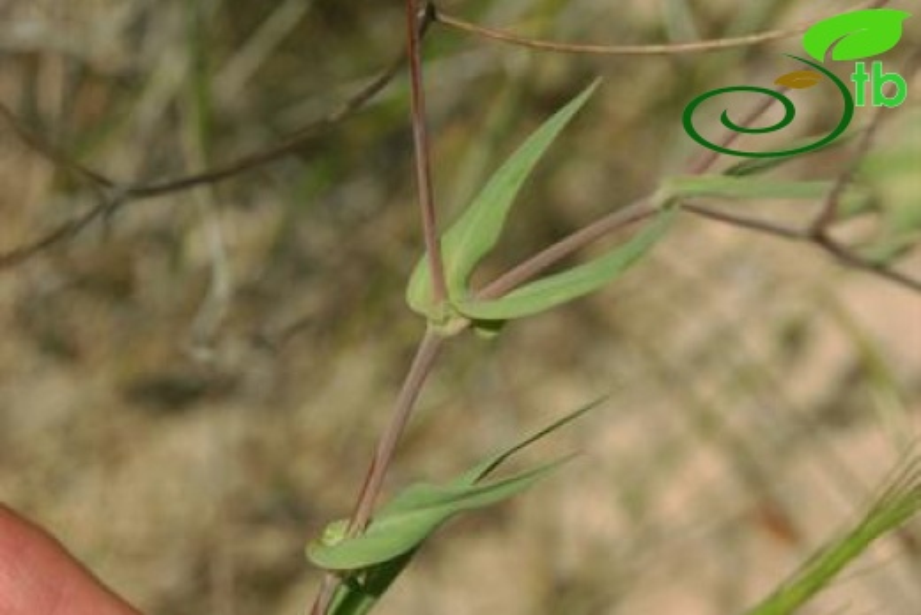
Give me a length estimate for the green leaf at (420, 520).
Approx. 34 millimeters.
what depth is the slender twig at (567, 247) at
Approx. 288 millimeters.
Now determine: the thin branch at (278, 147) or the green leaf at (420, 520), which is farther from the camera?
The thin branch.
